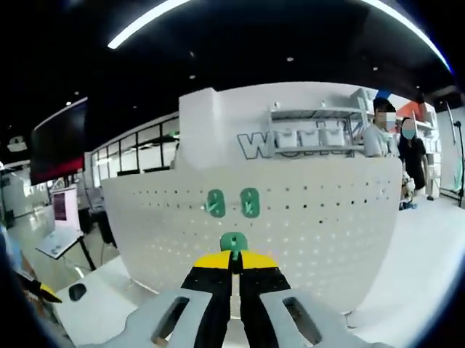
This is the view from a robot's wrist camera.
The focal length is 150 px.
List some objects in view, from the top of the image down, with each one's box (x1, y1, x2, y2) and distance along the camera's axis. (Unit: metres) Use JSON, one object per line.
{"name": "metal shelf rack", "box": [268, 98, 368, 157], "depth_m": 2.134}
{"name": "white storage bin", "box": [319, 127, 346, 146], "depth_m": 1.696}
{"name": "white storage bin", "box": [298, 128, 320, 147], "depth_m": 1.865}
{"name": "white storage bin", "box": [275, 130, 299, 148], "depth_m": 1.912}
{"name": "white pegboard", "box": [102, 158, 402, 312], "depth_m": 0.191}

